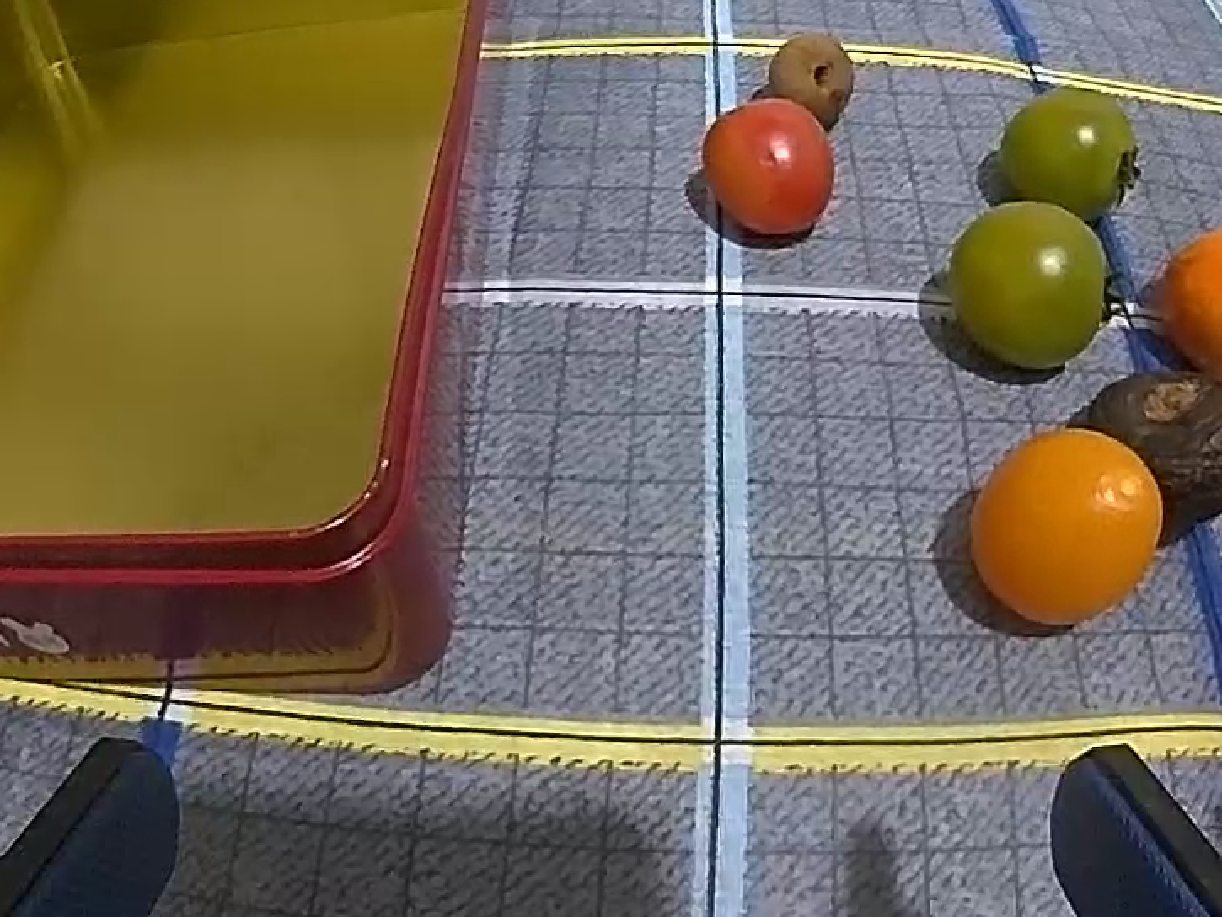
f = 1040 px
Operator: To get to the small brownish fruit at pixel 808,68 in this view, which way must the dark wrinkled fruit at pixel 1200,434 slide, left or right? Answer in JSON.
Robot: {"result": "left"}
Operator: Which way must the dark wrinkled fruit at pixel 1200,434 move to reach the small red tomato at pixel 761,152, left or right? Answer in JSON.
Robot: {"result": "left"}
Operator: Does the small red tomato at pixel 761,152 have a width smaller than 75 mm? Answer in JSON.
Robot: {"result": true}
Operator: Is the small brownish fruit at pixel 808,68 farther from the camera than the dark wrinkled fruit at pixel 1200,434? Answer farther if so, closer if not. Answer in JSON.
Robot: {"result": "farther"}
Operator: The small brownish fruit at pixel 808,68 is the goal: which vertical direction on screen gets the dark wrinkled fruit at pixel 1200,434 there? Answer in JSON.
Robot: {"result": "up"}
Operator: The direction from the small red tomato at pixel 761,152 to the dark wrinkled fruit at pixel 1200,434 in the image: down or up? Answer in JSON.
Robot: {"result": "down"}
